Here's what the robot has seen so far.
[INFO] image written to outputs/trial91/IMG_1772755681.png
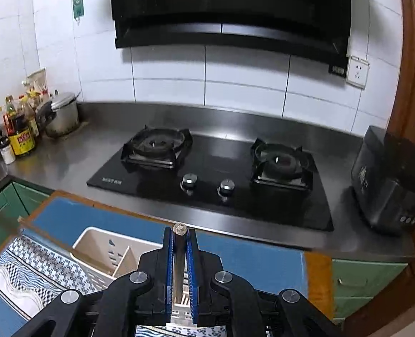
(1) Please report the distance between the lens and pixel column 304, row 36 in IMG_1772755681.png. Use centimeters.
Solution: Roughly 62.7cm.
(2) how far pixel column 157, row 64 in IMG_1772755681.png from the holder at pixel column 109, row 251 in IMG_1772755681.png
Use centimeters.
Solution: Roughly 79.1cm.
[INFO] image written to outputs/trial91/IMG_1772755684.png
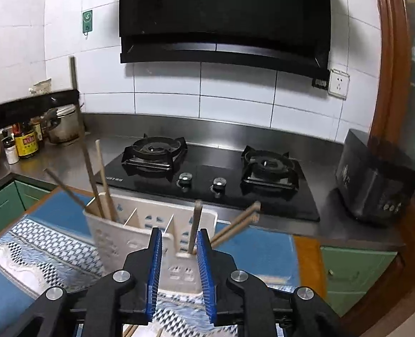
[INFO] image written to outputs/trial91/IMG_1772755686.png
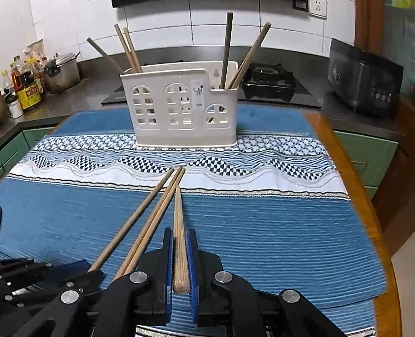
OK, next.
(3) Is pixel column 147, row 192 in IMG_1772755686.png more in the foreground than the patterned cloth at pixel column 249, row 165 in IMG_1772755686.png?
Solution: Yes.
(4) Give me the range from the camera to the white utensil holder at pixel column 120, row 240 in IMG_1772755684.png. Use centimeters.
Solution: Roughly 28.6cm.
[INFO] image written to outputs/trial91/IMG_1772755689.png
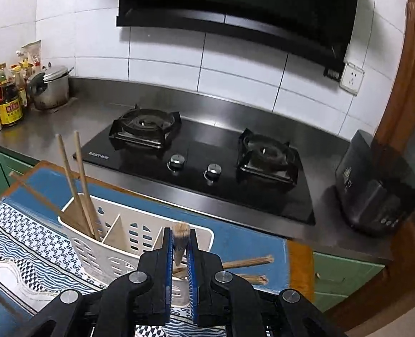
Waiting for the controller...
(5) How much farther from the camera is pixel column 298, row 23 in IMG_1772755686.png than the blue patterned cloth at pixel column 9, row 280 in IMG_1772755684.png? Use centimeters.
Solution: 57.5cm.
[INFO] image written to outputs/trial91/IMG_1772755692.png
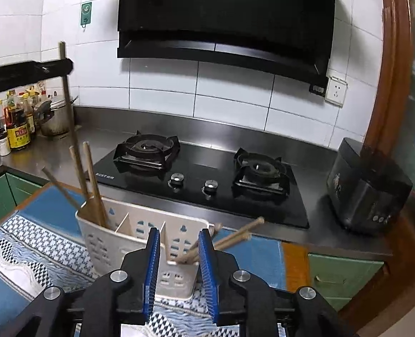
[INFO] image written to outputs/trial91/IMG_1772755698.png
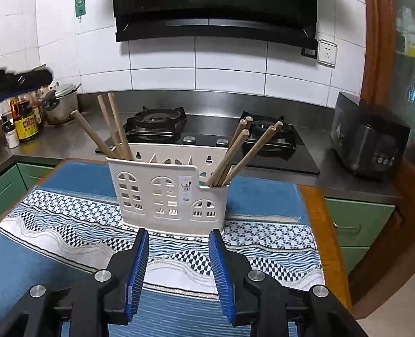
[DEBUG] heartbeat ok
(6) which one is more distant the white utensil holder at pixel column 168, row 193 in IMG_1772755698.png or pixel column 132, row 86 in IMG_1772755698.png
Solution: Pixel column 132, row 86 in IMG_1772755698.png.
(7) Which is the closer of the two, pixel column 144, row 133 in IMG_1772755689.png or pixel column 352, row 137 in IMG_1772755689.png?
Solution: Pixel column 144, row 133 in IMG_1772755689.png.
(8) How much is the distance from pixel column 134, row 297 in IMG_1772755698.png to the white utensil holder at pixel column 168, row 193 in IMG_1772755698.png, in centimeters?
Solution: Roughly 26.3cm.
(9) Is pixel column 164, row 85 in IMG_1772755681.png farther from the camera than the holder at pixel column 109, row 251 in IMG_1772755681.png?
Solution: Yes.
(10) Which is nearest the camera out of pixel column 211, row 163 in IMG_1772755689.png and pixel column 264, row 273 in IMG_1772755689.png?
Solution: Pixel column 264, row 273 in IMG_1772755689.png.
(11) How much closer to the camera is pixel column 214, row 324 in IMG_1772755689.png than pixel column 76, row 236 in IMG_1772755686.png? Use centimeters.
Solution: 17.8cm.
